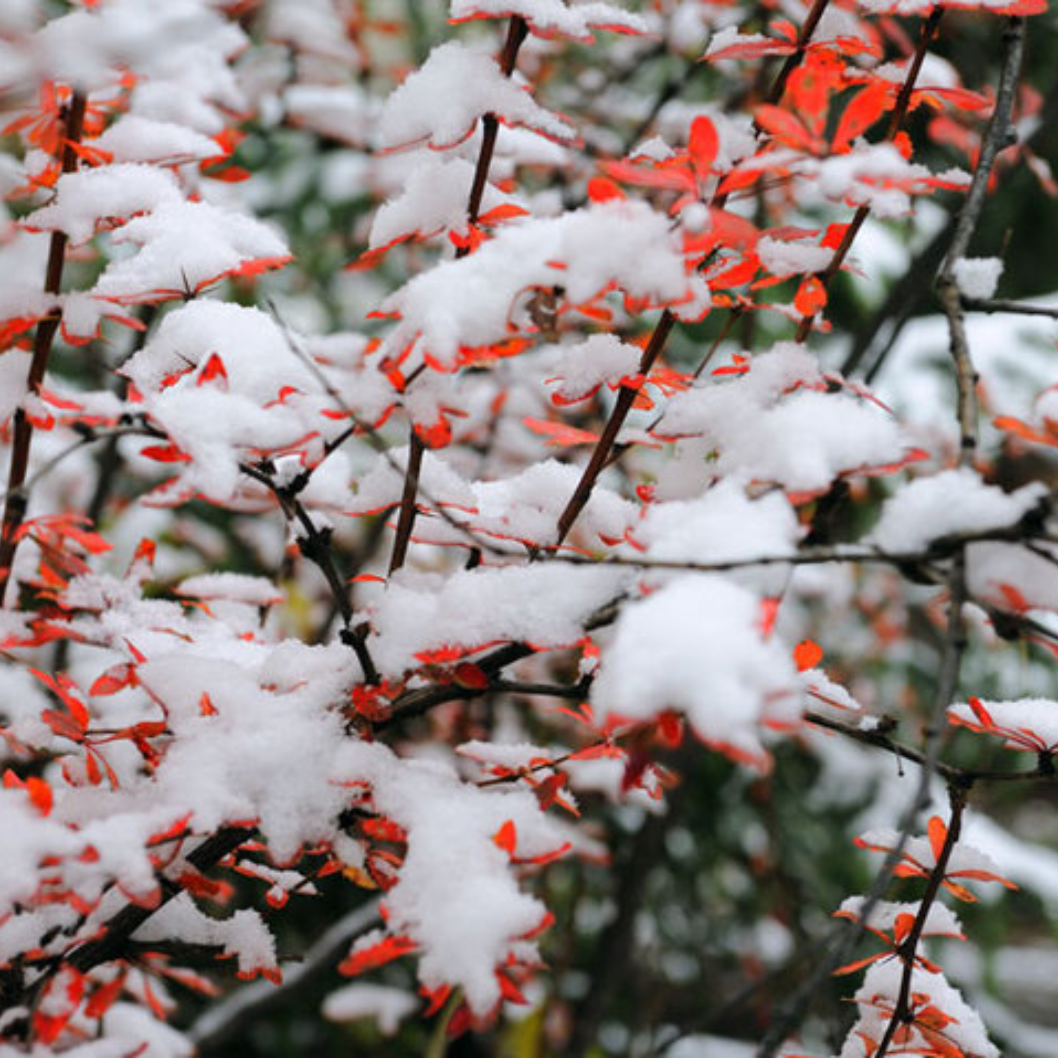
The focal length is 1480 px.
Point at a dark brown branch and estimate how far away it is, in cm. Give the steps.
Location: (464, 250)
Opposite edges: (389, 573), (517, 16)
Size in the image = √((517 − 389)² + (573 − 16)²) = 572 px
Real size ≈ 18.7 cm
Depth = focal length × real size / size in the image = 1480 × 18.7 / 572 = 48.4 cm
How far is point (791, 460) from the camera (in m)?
0.398
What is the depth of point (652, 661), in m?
0.348
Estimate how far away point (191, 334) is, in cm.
49.1
